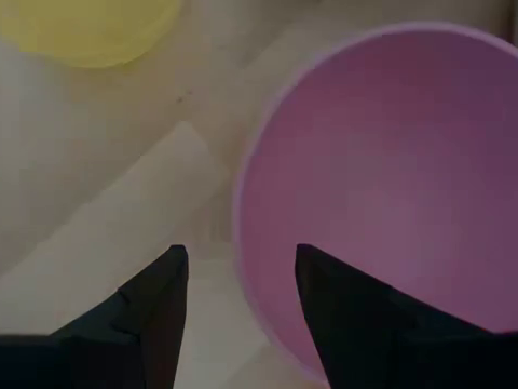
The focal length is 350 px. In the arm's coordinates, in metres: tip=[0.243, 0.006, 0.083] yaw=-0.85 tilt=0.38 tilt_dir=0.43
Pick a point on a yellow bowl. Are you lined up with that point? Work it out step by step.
Yellow bowl: pixel (91, 32)
Spot straight below the gripper: (212, 233)
Gap right in the picture ≈ -0.067 m
Gap up in the picture ≈ 0.110 m
Picture right, in the arm's axes = (cos(yaw), sin(yaw)) = (cos(-0.85), sin(-0.85)) = (0.660, -0.751)
Picture up, in the arm's axes = (-sin(yaw), cos(yaw)) = (0.751, 0.660)
Move = gap right × picture right + gap up × picture up = -0.067 × (0.660, -0.751) + 0.110 × (0.751, 0.660) = (0.038, 0.123) m
New position = tip + move = (0.243, 0.006) + (0.038, 0.123) = (0.281, 0.129) m
Distance to move = √(0.038² + 0.123²) = 0.129 m
Lined up (within 0.02 m)? 0.129 ≥ 0.02, so no
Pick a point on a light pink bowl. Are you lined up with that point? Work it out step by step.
Light pink bowl: pixel (397, 176)
Spot straight below the gripper: (212, 233)
Gap right in the picture ≈ 0.106 m
Gap up in the picture ≈ 0.032 m
Picture right, in the arm's axes = (cos(yaw), sin(yaw)) = (cos(-0.85), sin(-0.85)) = (0.660, -0.751)
Picture up, in the arm's axes = (-sin(yaw), cos(yaw)) = (0.751, 0.660)
Move = gap right × picture right + gap up × picture up = 0.106 × (0.660, -0.751) + 0.032 × (0.751, 0.660) = (0.094, -0.058) m
New position = tip + move = (0.243, 0.006) + (0.094, -0.058) = (0.337, -0.052) m
Distance to move = √(0.094² + (-0.058)²) = 0.110 m
Lined up (within 0.02 m)? 0.110 ≥ 0.02, so no
